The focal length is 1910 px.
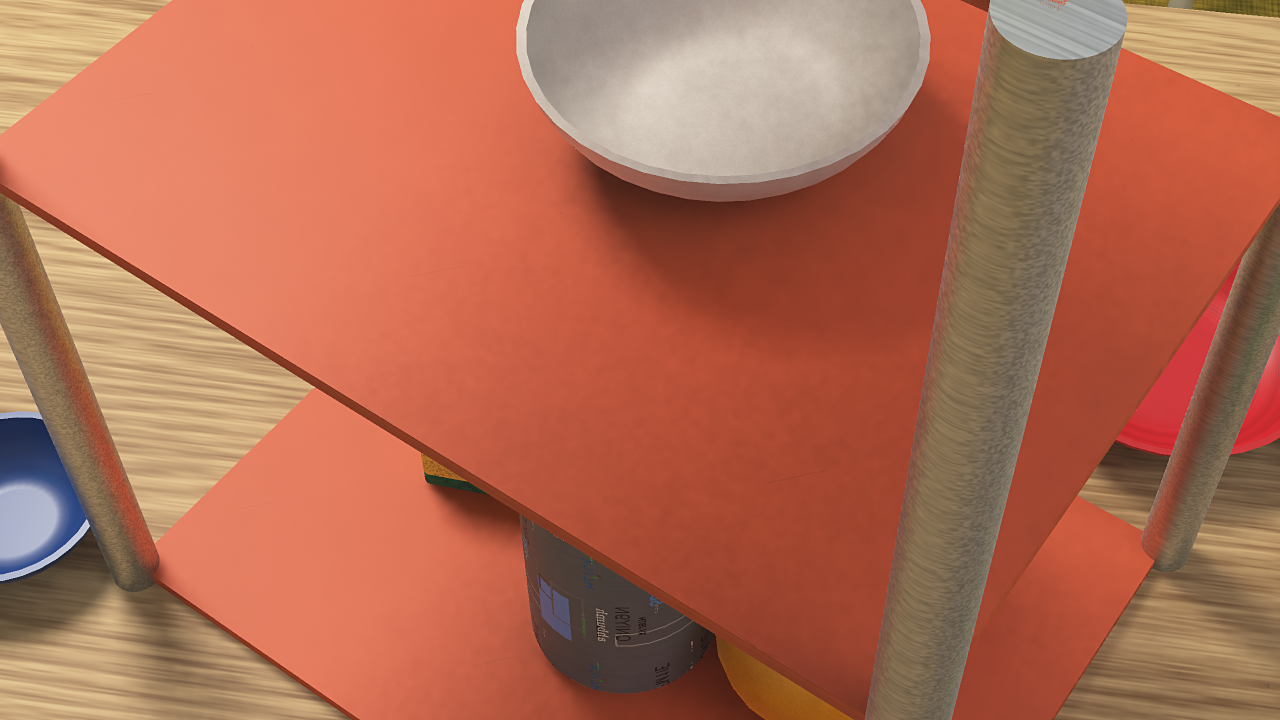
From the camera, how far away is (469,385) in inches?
20.98

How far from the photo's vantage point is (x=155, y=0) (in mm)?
988

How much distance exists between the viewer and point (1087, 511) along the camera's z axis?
0.783 metres

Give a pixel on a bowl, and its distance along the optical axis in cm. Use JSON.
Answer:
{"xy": [723, 86], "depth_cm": 59.8}

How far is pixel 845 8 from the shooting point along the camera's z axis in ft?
1.973

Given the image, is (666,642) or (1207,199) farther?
(666,642)

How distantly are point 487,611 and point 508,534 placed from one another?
0.037 m

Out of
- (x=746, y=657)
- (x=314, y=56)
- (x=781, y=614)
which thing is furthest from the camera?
(x=746, y=657)

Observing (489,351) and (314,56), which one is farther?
(314,56)

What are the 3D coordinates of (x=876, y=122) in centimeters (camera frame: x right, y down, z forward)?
(7.0, -7.1, 56.8)

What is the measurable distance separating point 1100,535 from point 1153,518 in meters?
0.028

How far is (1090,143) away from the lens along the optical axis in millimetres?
292

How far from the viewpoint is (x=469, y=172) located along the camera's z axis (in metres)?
0.583

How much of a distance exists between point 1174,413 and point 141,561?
433 mm

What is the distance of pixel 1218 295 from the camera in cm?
84.8

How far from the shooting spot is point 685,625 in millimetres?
705

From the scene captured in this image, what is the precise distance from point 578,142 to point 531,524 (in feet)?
0.564

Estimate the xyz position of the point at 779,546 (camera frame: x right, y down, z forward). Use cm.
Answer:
(3.6, 4.9, 49.9)
